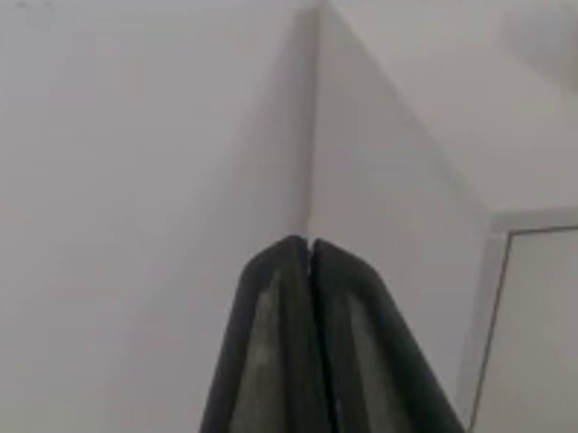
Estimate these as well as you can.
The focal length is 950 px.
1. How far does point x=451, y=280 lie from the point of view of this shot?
Approximately 0.425 m
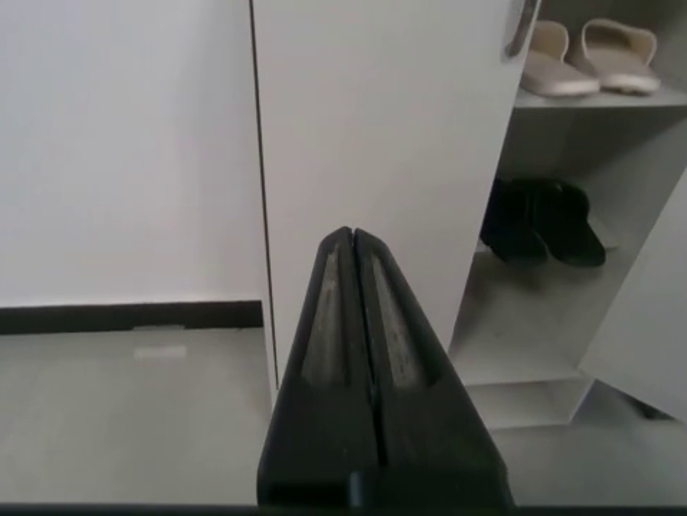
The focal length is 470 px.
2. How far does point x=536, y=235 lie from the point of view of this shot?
Approximately 0.676 m
